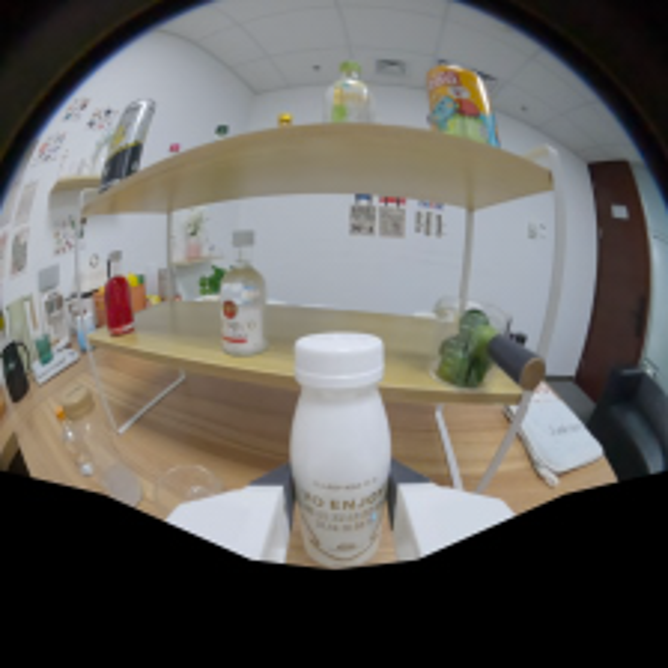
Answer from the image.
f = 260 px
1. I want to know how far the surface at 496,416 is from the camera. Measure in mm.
The distance from the camera to the surface at 496,416 is 380 millimeters.
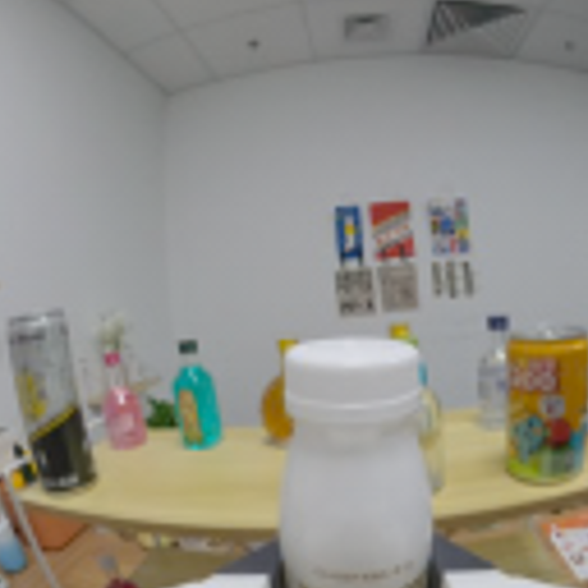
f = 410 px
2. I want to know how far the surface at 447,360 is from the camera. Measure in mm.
The distance from the camera to the surface at 447,360 is 1953 millimeters.
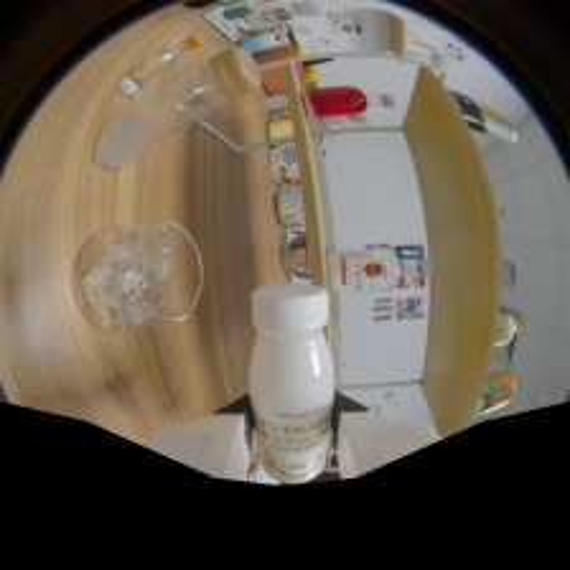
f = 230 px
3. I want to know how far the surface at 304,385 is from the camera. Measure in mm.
The distance from the camera to the surface at 304,385 is 91 millimeters.
